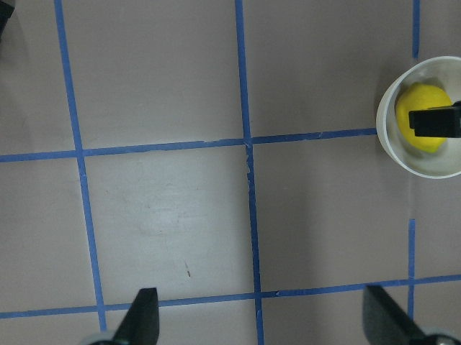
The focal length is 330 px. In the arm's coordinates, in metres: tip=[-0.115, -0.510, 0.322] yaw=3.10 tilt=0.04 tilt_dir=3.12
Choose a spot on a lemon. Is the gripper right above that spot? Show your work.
Lemon: at (421, 96)
Where the gripper would land: (233, 188)
Gap right in the image ≈ 0.242 m
Gap up in the image ≈ 0.121 m
Image right, in the arm's axes = (cos(yaw), sin(yaw)) = (cos(3.10), sin(3.10)) = (-0.999, 0.042)
Image up, in the arm's axes = (-sin(yaw), cos(yaw)) = (-0.042, -0.999)
Move = gap right × image right + gap up × image up = 0.242 × (-0.999, 0.042) + 0.121 × (-0.042, -0.999) = (-0.247, -0.111) m
Goal = tip + move = (-0.115, -0.510) + (-0.247, -0.111) = (-0.362, -0.621) m
Distance to move = √((-0.247)² + (-0.111)²) = 0.271 m
Lined up (within 0.02 m)? 0.271 ≥ 0.02, so no
